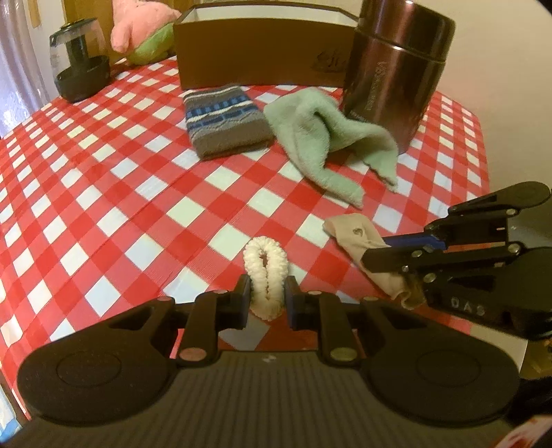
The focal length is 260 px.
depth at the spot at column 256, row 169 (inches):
10.5
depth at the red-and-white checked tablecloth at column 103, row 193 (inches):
9.4
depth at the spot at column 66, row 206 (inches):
8.8
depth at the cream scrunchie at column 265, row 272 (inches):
6.3
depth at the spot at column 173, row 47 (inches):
17.8
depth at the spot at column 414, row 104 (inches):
9.1
